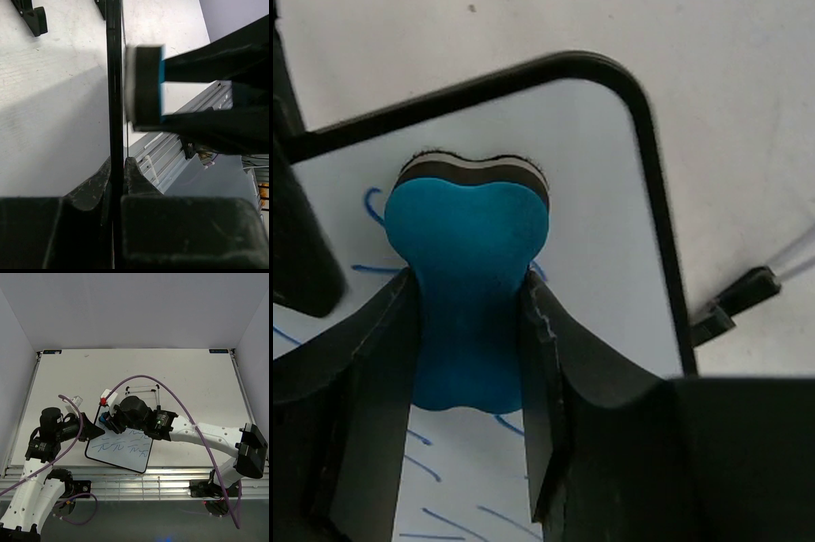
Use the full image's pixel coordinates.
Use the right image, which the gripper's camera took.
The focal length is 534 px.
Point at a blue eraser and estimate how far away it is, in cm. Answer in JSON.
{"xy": [465, 223], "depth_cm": 11.9}
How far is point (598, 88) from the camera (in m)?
0.12
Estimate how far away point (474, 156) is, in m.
0.14
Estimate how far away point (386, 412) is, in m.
0.10
